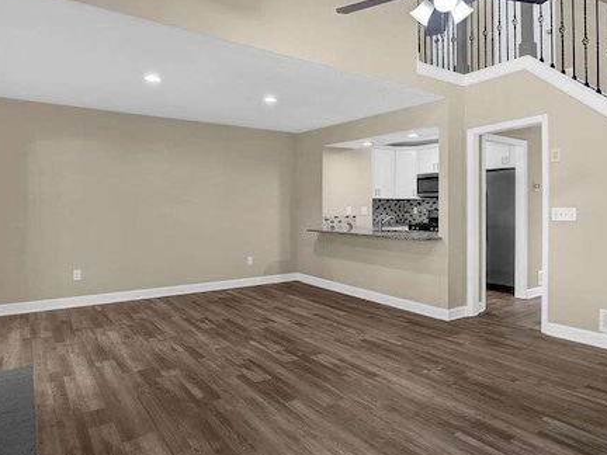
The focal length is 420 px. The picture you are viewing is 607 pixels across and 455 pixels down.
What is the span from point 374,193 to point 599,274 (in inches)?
156

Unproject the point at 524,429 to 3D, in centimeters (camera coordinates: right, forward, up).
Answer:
(126, 236, -114)

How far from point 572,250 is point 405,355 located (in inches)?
76.0

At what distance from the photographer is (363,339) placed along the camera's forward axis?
159 inches

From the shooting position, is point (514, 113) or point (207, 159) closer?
point (514, 113)

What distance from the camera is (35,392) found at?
3.00 metres

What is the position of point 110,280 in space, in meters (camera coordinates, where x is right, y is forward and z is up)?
(-2.49, 5.59, -0.67)

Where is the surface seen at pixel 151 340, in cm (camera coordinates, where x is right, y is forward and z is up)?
(-143, 408, -106)

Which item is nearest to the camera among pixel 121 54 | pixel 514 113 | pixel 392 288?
pixel 121 54

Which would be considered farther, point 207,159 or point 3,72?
point 207,159

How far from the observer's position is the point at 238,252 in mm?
6584

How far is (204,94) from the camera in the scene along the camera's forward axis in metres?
4.70

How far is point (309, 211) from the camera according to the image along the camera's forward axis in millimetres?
6856

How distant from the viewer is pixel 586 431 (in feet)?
7.62

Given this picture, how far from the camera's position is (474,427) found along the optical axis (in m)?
2.40

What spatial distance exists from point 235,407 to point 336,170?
4686 millimetres

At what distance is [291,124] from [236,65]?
8.56 ft

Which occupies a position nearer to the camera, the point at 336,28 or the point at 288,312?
the point at 336,28

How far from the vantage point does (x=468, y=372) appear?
10.5 ft

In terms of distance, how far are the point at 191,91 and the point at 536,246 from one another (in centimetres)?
489

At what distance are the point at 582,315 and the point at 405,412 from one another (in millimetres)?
2360

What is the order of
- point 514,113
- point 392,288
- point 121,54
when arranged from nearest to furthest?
point 121,54 → point 514,113 → point 392,288

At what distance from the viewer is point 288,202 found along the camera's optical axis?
7105 millimetres
